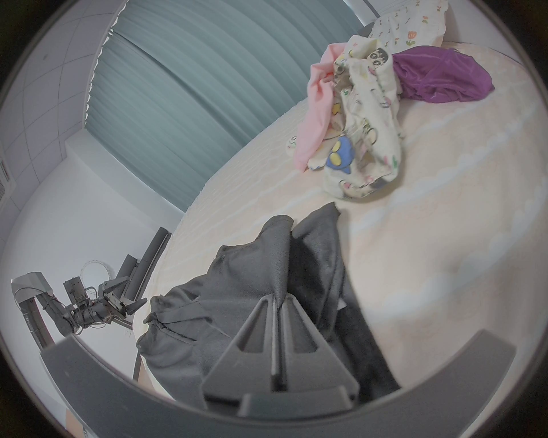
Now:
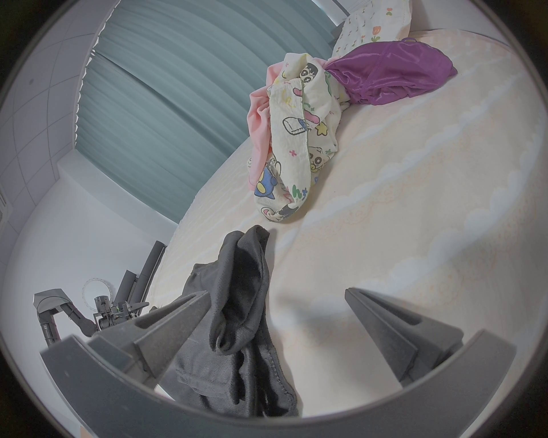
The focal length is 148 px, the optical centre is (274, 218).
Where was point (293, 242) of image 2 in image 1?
[384, 221]
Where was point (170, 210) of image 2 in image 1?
[176, 197]
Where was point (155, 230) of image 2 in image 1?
[159, 216]
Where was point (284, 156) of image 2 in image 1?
[379, 124]
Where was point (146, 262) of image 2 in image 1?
[148, 248]
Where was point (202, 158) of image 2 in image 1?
[215, 145]
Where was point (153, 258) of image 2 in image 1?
[155, 244]
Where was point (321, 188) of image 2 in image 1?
[402, 168]
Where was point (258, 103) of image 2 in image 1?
[319, 75]
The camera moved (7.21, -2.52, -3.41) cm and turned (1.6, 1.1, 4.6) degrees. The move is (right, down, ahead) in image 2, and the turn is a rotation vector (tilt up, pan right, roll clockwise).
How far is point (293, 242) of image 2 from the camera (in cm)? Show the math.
In image 1: (384, 221)
Lens distortion: too large to triangulate
Depth ≈ 14.4 cm
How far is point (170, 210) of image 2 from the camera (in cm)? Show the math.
In image 1: (176, 197)
Lens distortion: too large to triangulate
Depth ≈ 219.9 cm
